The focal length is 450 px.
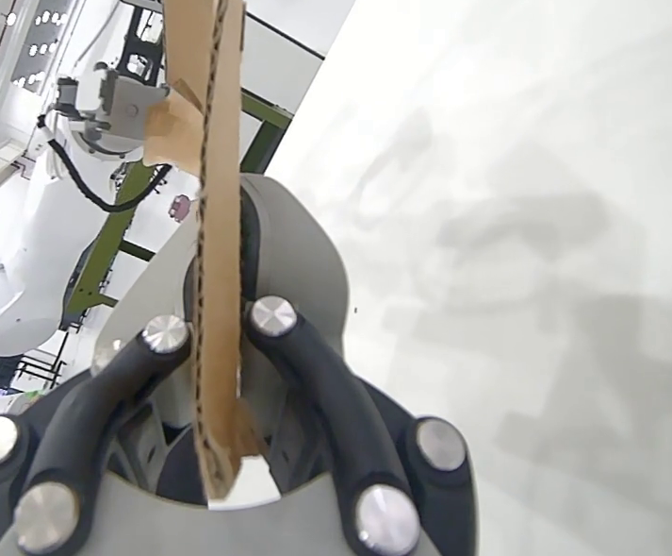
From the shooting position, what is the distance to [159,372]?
0.256 feet

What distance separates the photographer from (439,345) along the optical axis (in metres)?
0.29

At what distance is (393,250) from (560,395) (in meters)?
0.16

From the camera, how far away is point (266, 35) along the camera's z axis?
1233 millimetres

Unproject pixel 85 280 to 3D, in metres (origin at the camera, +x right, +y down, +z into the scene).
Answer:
(-0.590, 0.011, 0.992)

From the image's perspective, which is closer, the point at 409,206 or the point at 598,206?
the point at 598,206

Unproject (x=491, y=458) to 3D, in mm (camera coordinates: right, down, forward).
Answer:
(73, 84, 243)

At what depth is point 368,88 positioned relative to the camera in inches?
18.03

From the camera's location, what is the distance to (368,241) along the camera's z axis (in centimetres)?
38.7

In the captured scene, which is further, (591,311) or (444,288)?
(444,288)

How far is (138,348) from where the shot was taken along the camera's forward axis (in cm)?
7.8

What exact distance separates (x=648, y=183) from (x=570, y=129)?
5.7 cm

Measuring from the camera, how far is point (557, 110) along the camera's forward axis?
26.4 centimetres

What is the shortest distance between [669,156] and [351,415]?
0.21 metres

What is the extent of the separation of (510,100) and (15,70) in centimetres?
643.4

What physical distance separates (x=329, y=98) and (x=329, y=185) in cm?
13.9

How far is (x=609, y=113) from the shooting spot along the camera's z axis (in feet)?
0.78

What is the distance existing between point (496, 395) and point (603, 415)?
0.05 meters

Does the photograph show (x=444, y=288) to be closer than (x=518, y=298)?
No

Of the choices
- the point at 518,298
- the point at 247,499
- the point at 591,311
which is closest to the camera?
the point at 591,311

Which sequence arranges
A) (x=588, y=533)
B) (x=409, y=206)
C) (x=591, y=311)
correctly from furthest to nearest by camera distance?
(x=409, y=206) → (x=591, y=311) → (x=588, y=533)

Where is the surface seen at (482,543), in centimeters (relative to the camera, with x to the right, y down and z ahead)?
(6.5, 11.9, 23.3)

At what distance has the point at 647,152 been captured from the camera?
0.712 ft
